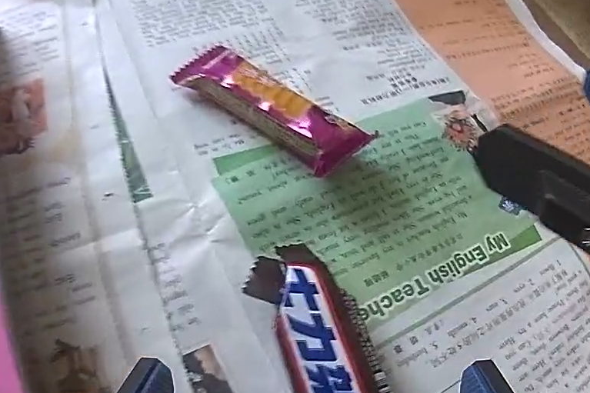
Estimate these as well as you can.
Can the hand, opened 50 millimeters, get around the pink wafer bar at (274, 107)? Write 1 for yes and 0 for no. 1
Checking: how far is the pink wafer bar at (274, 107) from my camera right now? About 18.1 centimeters
